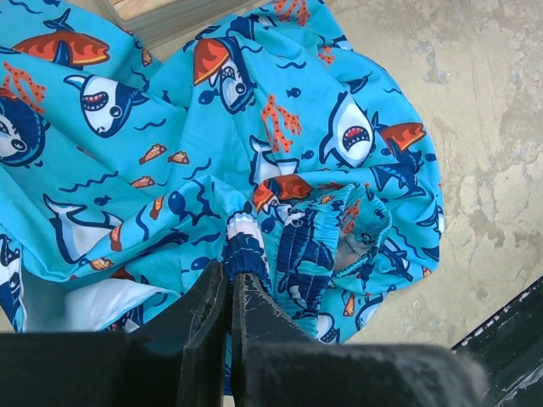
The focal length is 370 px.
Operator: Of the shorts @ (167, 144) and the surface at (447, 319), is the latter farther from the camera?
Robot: Yes
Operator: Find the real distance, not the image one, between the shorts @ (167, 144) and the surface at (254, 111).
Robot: 75 millimetres
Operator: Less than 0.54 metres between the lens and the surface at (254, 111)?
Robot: Yes
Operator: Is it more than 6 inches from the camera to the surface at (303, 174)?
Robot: Yes
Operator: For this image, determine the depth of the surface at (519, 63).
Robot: 460 millimetres
